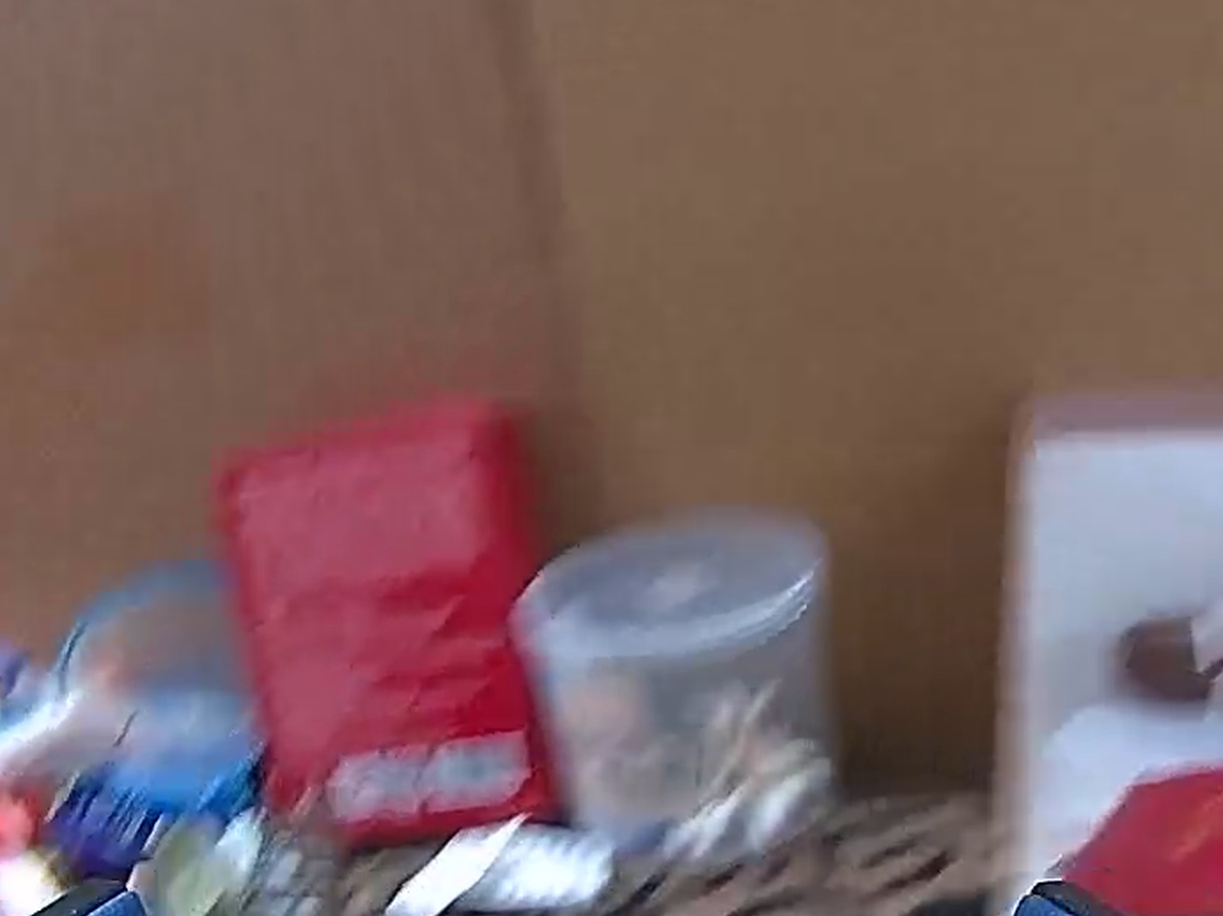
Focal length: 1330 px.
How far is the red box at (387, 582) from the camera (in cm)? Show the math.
Actual span ≈ 13.7 cm
Endpoints: (359, 425), (434, 832)
Span in pixels = √((434 - 359)² + (832 - 425)²) = 414 px
Depth = focal length · actual span / span in pixels = 1330 · 13.7 / 414 = 44.0 cm
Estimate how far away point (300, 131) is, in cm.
43.4
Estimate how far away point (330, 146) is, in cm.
43.4
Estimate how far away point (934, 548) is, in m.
0.427
